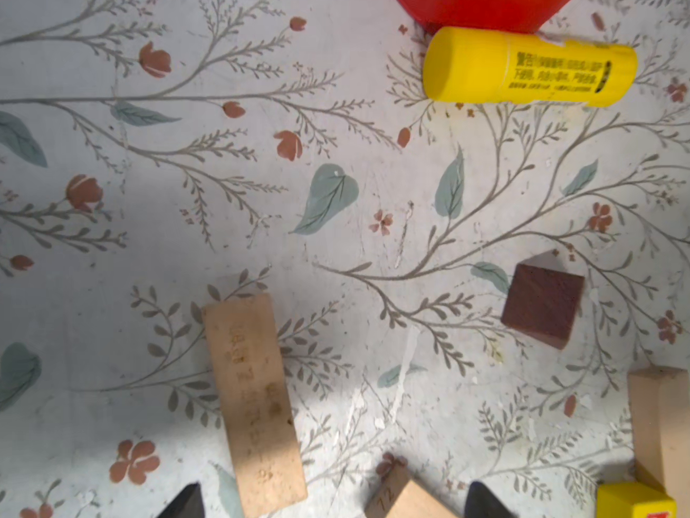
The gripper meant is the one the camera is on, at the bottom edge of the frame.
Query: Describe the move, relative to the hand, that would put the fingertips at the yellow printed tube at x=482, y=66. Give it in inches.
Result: right by 2.4, up by 4.0, forward by 4.1
